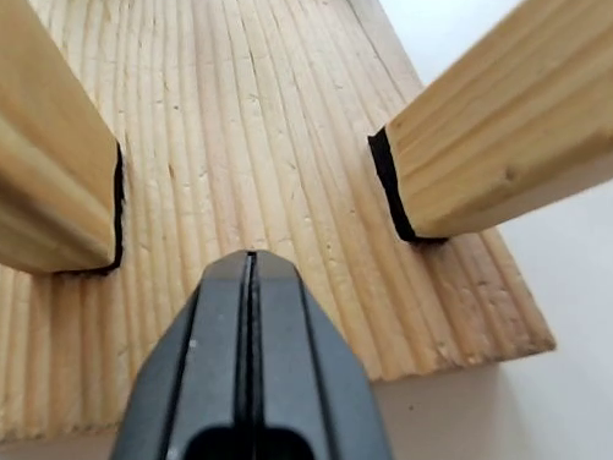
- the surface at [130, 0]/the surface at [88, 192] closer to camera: surface at [88, 192]
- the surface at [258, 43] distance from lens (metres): 0.149
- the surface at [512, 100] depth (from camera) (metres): 0.084
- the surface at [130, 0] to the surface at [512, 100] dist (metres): 0.151
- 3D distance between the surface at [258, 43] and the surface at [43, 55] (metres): 0.090
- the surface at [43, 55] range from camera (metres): 0.076
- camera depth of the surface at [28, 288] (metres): 0.090
